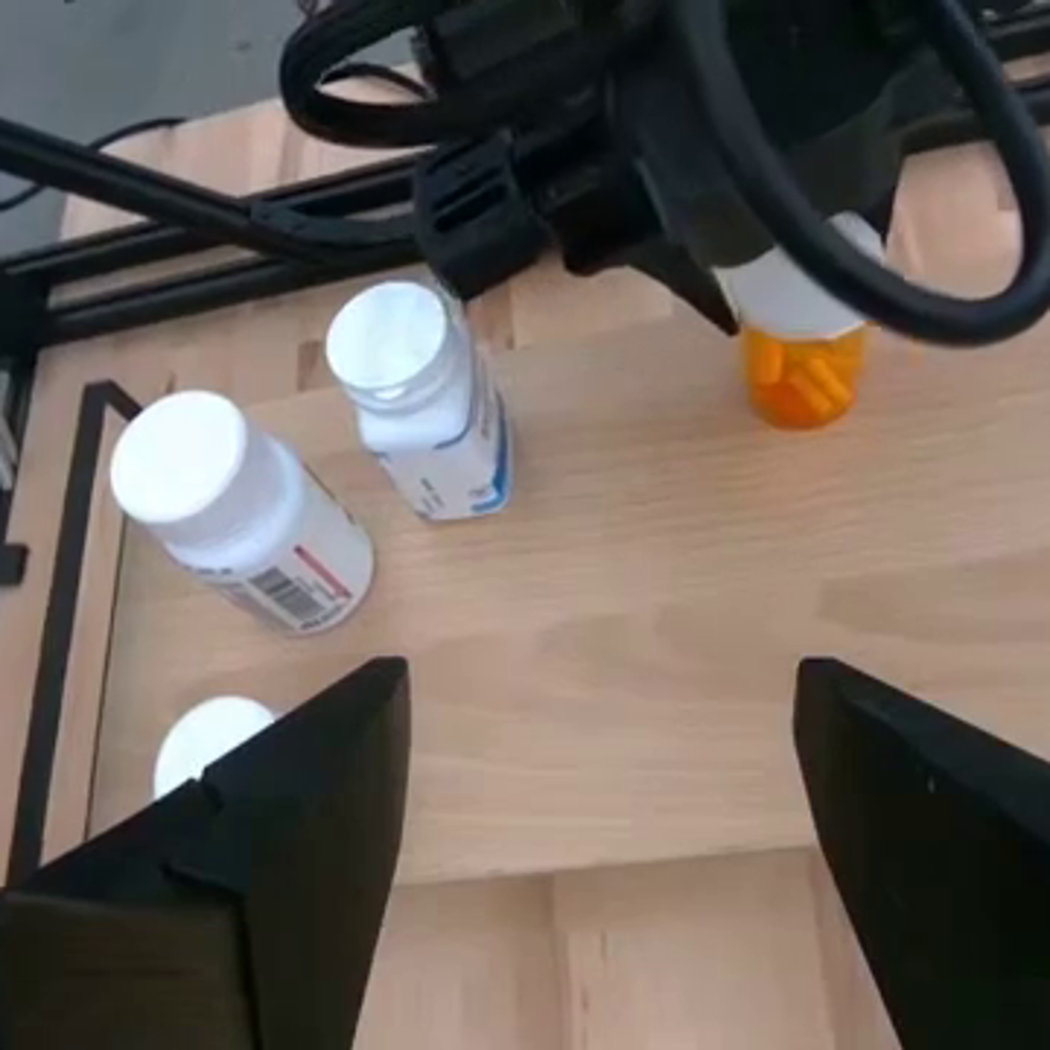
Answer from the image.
distance from the orange medicine bottle at (800, 325) to the white bottle at (211, 482) ... 0.17 metres
the white bottle at (211, 482) width ... 0.04 metres
the orange medicine bottle at (800, 325) observed depth ... 0.28 metres
